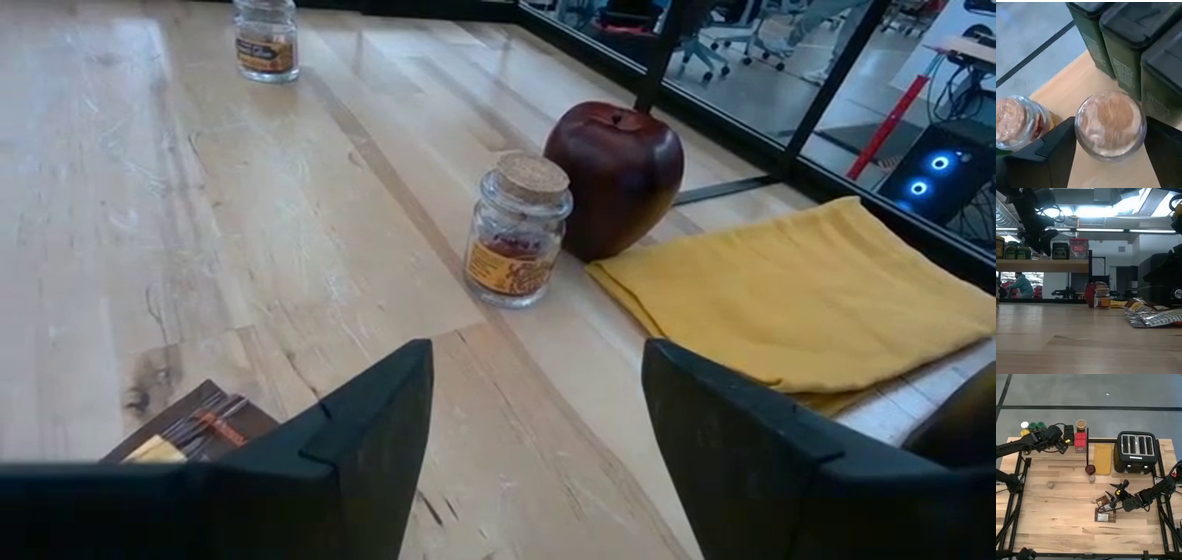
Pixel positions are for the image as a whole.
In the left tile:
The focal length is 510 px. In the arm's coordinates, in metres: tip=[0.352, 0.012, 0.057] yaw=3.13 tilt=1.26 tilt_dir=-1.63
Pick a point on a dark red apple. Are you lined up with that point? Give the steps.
Dark red apple: at (618, 176)
Where the gripper would land, going straight down: (496, 519)
Offset right in the image ≈ 0.046 m
Offset up in the image ≈ 0.129 m
Image right, in the arm's axes = (cos(yaw), sin(yaw)) = (cos(3.13), sin(3.13)) = (-1.000, 0.012)
Image up, in the arm's axes = (-sin(yaw), cos(yaw)) = (-0.012, -1.000)
Move = offset right × image right + offset up × image up = 0.046 × (-1.000, 0.012) + 0.129 × (-0.012, -1.000) = (-0.048, -0.128) m
Target = tip + move = (0.352, 0.012) + (-0.048, -0.128) = (0.304, -0.116) m
Length of the move = √((-0.048)² + (-0.128)²) = 0.137 m
Lined up (within 0.02 m)? 0.137 ≥ 0.02, so no
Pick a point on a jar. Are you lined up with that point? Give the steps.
Jar: at (519, 229)
Where the gripper would land, going straight down: (496, 519)
Offset right in the image ≈ 0.002 m
Offset up in the image ≈ 0.098 m
Image right, in the arm's axes = (cos(yaw), sin(yaw)) = (cos(3.13), sin(3.13)) = (-1.000, 0.012)
Image up, in the arm's axes = (-sin(yaw), cos(yaw)) = (-0.012, -1.000)
Move = offset right × image right + offset up × image up = 0.002 × (-1.000, 0.012) + 0.098 × (-0.012, -1.000) = (-0.003, -0.098) m
Target = tip + move = (0.352, 0.012) + (-0.003, -0.098) = (0.349, -0.086) m
Length of the move = √((-0.003)² + (-0.098)²) = 0.098 m
Lined up (within 0.02 m)? 0.098 ≥ 0.02, so no
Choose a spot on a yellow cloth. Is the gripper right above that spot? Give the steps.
Yellow cloth: at (794, 296)
Where the gripper would land, going straight down: (496, 519)
Offset right in the image ≈ 0.161 m
Offset up in the image ≈ 0.132 m
Image right, in the arm's axes = (cos(yaw), sin(yaw)) = (cos(3.13), sin(3.13)) = (-1.000, 0.012)
Image up, in the arm's axes = (-sin(yaw), cos(yaw)) = (-0.012, -1.000)
Move = offset right × image right + offset up × image up = 0.161 × (-1.000, 0.012) + 0.132 × (-0.012, -1.000) = (-0.163, -0.130) m
Target = tip + move = (0.352, 0.012) + (-0.163, -0.130) = (0.189, -0.118) m
Length of the move = √((-0.163)² + (-0.130)²) = 0.208 m
Lined up (within 0.02 m)? 0.208 ≥ 0.02, so no
